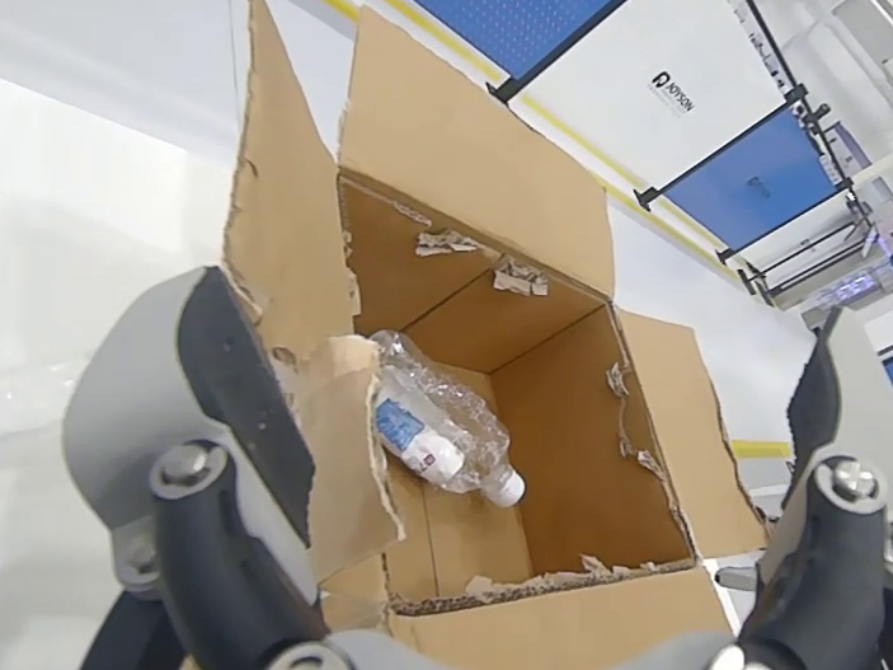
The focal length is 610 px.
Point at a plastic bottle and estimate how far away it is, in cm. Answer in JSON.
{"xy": [431, 418], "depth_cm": 45.6}
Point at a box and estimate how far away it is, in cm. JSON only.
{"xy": [447, 228], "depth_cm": 40.7}
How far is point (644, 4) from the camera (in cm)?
261.0
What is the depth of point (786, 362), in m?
4.80
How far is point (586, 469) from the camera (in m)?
0.52
